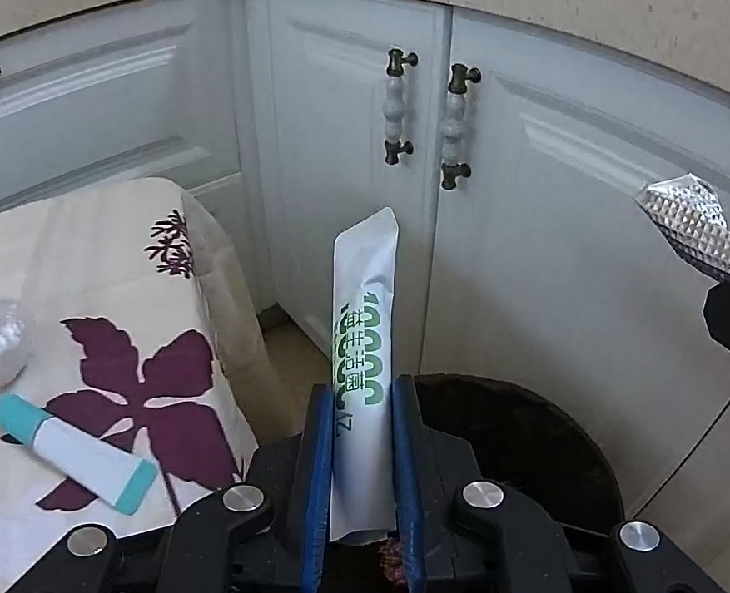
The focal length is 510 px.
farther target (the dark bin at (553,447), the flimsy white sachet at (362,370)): the dark bin
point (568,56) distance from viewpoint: 31.9cm
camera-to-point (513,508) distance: 7.4cm
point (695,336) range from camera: 32.7cm
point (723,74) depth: 21.3cm
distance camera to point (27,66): 49.6cm
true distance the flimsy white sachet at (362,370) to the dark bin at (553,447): 36.7cm
